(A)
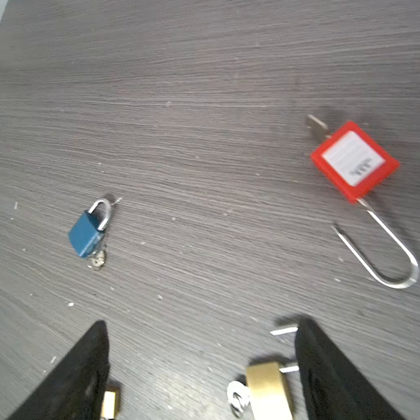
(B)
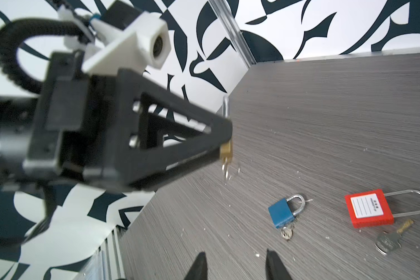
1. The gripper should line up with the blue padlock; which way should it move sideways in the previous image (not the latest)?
left
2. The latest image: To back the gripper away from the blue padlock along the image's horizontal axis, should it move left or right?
left
